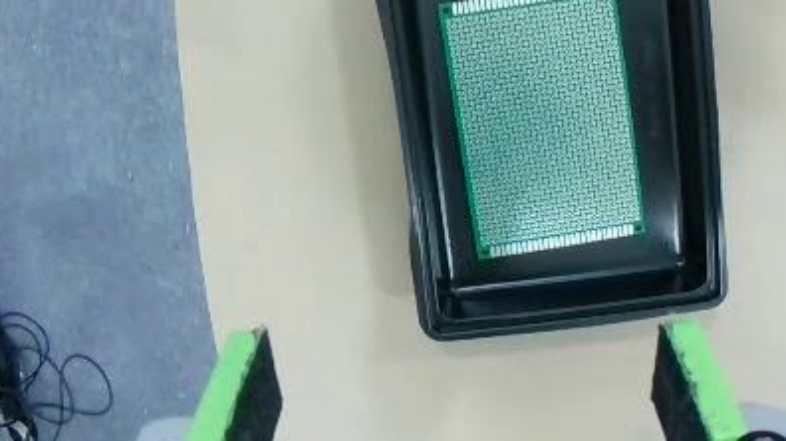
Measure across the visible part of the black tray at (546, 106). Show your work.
Real size ≈ 13.3 cm
Edge pixels: (401, 125), (713, 86)
Size in the image = √((713 - 401)² + (125 - 86)²) = 314 px
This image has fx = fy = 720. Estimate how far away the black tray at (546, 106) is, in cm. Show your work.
Depth = focal length · real size / size in the image = 720 · 13.3 / 314 = 30.5 cm
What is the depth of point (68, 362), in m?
1.28
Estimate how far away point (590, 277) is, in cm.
33.1
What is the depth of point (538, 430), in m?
0.35
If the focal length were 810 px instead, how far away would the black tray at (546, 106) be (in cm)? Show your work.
Depth = focal length · real size / size in the image = 810 · 13.3 / 314 = 34.3 cm
